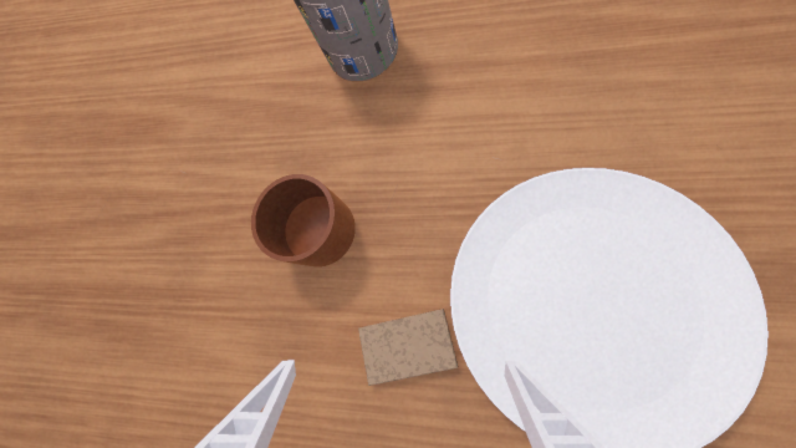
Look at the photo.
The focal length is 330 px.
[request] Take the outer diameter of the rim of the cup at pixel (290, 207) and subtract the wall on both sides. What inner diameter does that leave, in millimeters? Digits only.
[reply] 62
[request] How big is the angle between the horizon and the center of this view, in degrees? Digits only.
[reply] 73
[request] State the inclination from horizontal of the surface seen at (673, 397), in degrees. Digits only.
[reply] 17
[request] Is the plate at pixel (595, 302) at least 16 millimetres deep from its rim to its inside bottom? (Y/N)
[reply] N
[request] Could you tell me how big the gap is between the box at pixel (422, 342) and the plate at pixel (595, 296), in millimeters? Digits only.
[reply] 8
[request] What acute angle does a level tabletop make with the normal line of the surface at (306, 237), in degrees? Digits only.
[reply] 90
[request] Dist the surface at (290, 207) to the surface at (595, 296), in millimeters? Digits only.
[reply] 262
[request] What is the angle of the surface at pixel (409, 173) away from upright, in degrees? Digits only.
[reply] 90
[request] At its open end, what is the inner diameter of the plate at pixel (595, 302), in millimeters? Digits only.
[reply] 203
